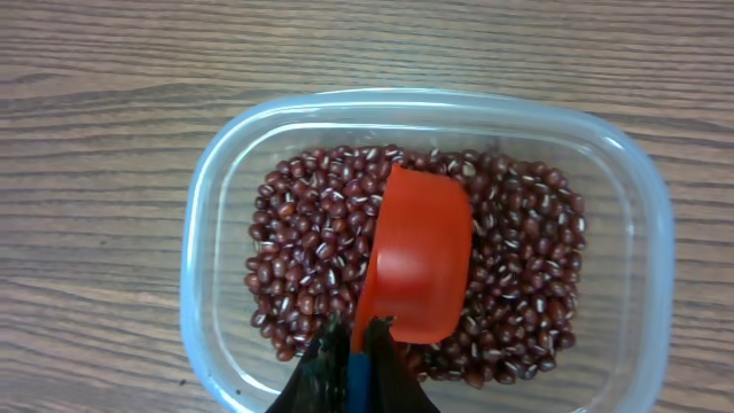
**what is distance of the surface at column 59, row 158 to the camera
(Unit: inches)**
8.3 inches.

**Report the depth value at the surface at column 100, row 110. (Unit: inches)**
8.3 inches.

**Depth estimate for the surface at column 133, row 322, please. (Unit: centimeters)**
20.6 centimeters.

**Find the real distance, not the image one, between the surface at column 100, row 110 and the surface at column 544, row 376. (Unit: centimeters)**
28.0 centimeters.

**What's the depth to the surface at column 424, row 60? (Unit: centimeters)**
19.5 centimeters.

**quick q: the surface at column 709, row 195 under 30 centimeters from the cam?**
Yes.

